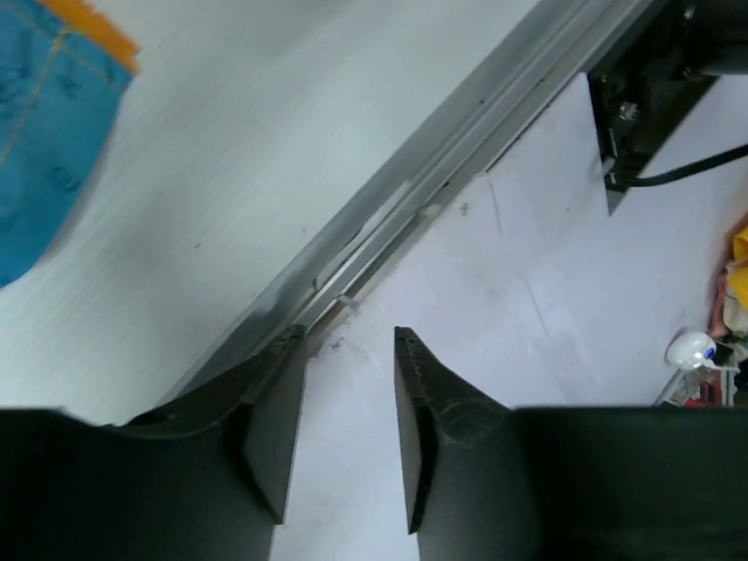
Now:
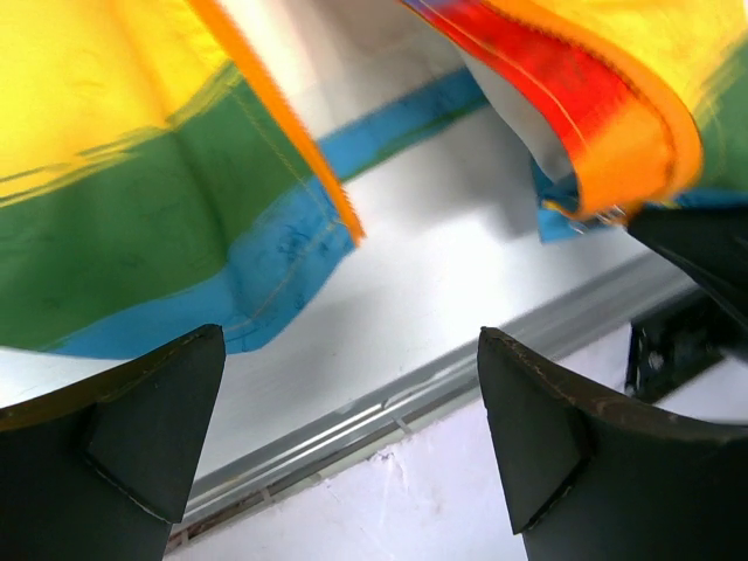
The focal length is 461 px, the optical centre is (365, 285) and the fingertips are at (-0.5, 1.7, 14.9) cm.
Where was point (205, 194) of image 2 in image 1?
out of view
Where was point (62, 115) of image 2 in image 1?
out of view
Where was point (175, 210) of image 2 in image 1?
out of view
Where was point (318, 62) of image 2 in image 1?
out of view
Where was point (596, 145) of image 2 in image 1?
out of view
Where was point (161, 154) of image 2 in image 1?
out of view
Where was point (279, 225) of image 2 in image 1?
out of view
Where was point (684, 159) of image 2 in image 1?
out of view
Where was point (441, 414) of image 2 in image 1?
[384, 273]
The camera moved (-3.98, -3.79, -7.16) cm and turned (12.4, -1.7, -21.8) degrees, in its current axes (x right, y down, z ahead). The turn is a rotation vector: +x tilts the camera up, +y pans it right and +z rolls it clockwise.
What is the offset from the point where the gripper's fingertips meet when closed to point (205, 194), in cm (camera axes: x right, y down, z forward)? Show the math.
In image 1: out of view, so can't triangulate
Estimated depth ≈ 18.2 cm
Right of the camera = (x − centre x) × depth / focal length = (205 − 365) × 18.2 / 461 = -6.3 cm
Down from the camera = (y − centre y) × depth / focal length = (194 − 285) × 18.2 / 461 = -3.6 cm
From the fingertips = (right, down, depth) − fingertips = (-6.3, -3.6, 18.2) − (-0.5, 1.7, 14.9) = (-5.8, -5.3, 3.3) cm
Between the fingers? no
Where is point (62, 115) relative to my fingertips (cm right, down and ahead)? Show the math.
In image 1: out of view, so can't triangulate
Estimated depth ≈ 13.2 cm
Right of the camera = (x − centre x) × depth / focal length = (62 − 365) × 13.2 / 461 = -8.7 cm
Down from the camera = (y − centre y) × depth / focal length = (115 − 285) × 13.2 / 461 = -4.9 cm
From the fingertips = (right, down, depth) − fingertips = (-8.7, -4.9, 13.2) − (-0.5, 1.7, 14.9) = (-8.2, -6.6, -1.7) cm
Between the fingers? no
